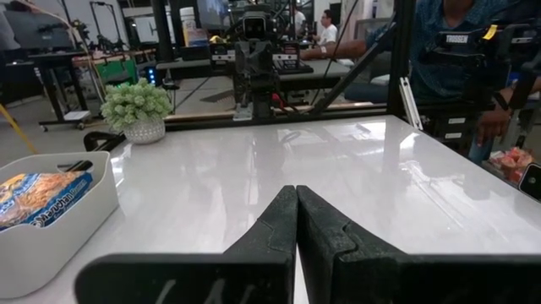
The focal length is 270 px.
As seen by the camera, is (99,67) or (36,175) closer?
(36,175)

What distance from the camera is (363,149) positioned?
0.552m

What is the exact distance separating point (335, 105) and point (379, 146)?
298 mm

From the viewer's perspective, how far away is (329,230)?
69 millimetres

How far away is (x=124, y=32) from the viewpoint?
182.17 inches

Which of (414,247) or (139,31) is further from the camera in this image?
(139,31)

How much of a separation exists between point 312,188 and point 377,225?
120 mm

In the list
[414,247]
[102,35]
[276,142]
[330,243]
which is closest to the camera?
[330,243]

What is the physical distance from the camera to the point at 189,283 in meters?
0.034

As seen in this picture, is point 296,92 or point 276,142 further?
point 296,92

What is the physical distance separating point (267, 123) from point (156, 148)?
0.927 feet

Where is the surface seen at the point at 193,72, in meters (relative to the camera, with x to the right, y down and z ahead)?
(-0.310, -0.325, 1.079)

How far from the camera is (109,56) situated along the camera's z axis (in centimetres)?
437.4

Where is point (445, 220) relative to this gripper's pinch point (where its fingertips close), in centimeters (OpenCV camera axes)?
(20.3, 6.3, 22.6)

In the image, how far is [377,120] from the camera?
70.7 centimetres

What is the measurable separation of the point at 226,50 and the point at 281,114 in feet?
0.906

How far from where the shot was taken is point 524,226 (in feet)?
1.041

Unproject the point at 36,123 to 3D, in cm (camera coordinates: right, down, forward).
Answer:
(-340.7, -44.4, 391.2)

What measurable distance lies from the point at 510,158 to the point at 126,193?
2590 millimetres

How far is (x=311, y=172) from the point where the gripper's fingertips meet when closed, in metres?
0.372

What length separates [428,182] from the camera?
16.47 inches

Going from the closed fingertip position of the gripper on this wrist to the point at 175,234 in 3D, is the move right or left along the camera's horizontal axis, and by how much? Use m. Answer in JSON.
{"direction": "left", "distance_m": 0.135}

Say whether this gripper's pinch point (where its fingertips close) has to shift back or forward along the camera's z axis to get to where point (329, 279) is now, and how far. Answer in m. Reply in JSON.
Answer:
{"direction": "back", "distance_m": 0.045}

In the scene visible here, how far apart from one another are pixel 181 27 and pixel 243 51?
856mm

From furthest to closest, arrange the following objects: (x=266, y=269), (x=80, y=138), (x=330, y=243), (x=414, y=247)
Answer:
1. (x=80, y=138)
2. (x=414, y=247)
3. (x=330, y=243)
4. (x=266, y=269)

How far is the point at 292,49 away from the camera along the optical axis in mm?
549

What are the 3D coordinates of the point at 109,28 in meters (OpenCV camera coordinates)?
(-2.676, -2.071, 4.445)
